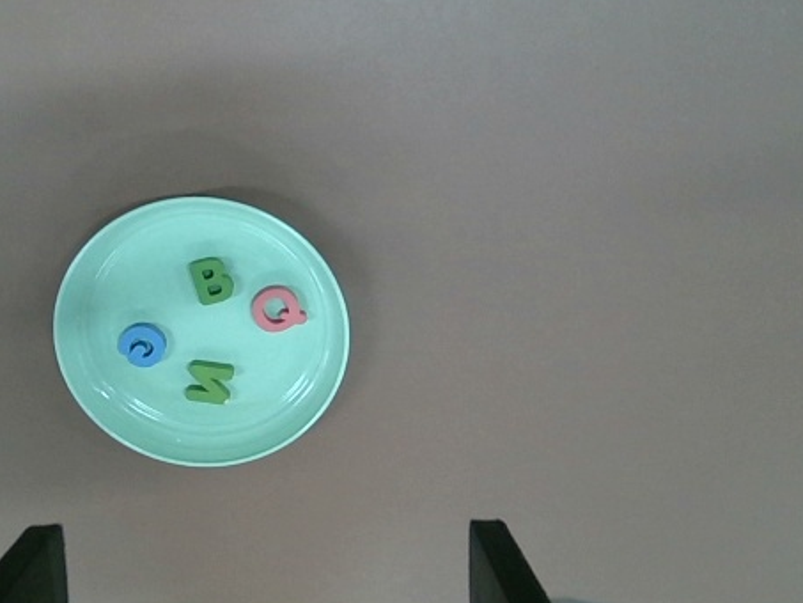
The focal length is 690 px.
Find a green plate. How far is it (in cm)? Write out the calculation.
Location: (179, 410)
Edges: (54, 331), (348, 331)
Apparent span = 348 - 54 = 294 px
Real span ~ 19.7 cm
Distance = focal length * real span / apparent span = 690 * 19.7 / 294 = 46.2 cm
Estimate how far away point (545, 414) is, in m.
0.518
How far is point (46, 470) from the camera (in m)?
0.523
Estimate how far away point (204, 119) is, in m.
0.440
